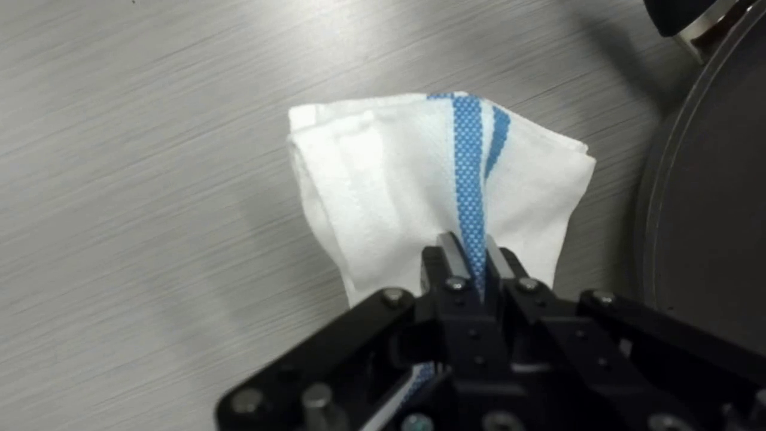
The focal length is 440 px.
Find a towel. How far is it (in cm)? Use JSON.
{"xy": [421, 165], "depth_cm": 16.0}
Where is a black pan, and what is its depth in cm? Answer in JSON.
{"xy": [701, 205], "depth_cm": 24.3}
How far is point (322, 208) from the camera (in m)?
0.172
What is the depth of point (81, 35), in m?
0.247
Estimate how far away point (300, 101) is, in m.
0.249
